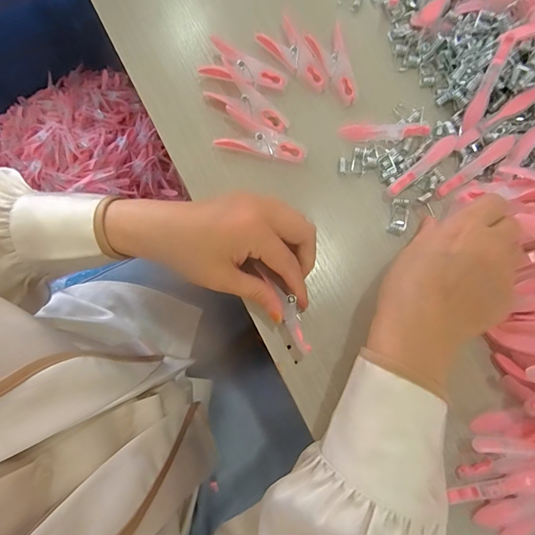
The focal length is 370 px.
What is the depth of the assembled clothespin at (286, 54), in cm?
33.2
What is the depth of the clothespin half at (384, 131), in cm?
32.6
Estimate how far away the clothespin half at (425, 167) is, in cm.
32.0
